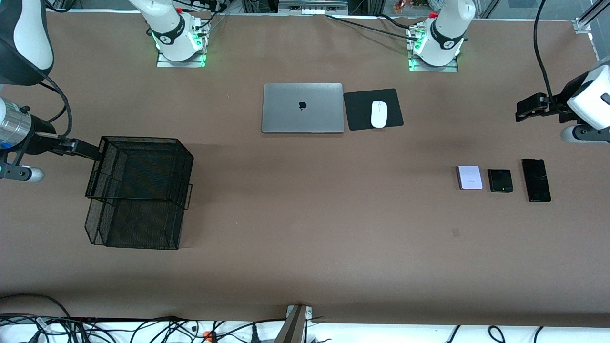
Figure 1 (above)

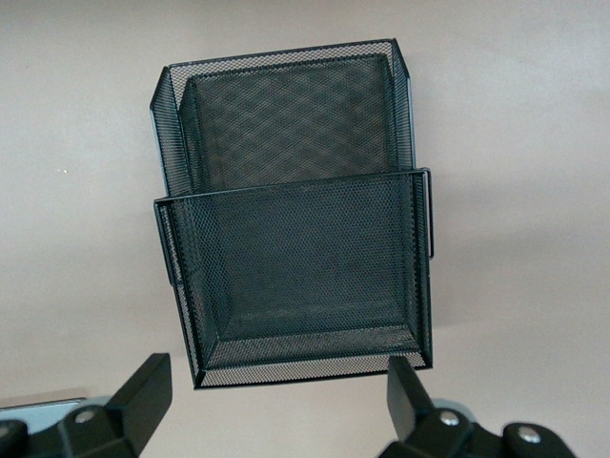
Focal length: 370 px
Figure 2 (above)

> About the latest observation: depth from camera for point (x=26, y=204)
49 centimetres
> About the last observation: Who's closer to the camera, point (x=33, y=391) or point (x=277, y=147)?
point (x=277, y=147)
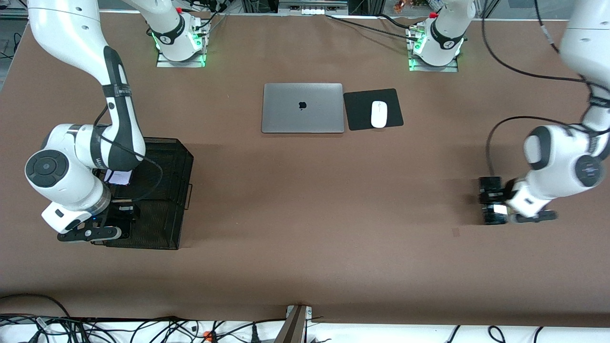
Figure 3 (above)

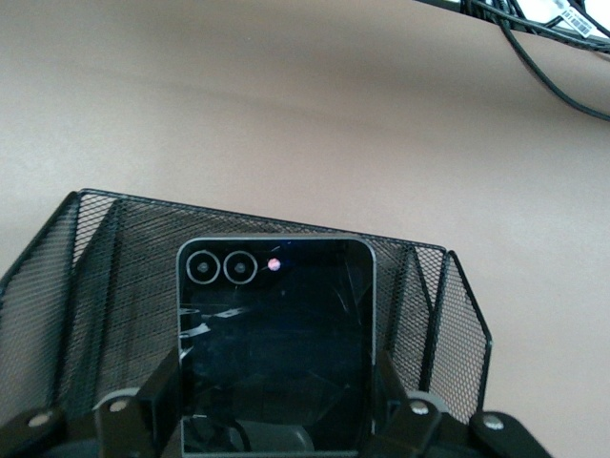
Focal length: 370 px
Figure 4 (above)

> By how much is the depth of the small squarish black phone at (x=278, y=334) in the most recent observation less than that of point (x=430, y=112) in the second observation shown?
33 centimetres
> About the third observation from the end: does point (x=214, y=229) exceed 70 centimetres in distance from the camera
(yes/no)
no
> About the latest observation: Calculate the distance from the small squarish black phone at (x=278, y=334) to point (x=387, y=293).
21 centimetres
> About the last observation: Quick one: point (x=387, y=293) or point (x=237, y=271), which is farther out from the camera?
point (x=387, y=293)
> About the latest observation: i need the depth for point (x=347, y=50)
31 centimetres
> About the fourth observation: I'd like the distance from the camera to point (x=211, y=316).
13 centimetres
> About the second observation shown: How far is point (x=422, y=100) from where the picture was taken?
46 centimetres
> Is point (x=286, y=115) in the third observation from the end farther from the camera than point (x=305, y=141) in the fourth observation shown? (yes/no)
yes
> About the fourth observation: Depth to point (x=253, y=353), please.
13 centimetres
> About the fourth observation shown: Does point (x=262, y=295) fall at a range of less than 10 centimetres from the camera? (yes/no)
no
